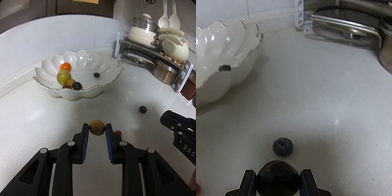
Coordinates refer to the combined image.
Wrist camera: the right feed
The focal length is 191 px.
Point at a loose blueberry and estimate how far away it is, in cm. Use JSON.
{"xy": [283, 146], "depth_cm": 20.6}
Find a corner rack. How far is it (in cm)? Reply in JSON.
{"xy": [383, 3], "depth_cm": 25.9}
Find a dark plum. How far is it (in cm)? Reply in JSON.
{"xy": [277, 179], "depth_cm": 11.2}
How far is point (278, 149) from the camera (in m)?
0.207
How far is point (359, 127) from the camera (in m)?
0.234
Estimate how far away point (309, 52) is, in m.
0.384
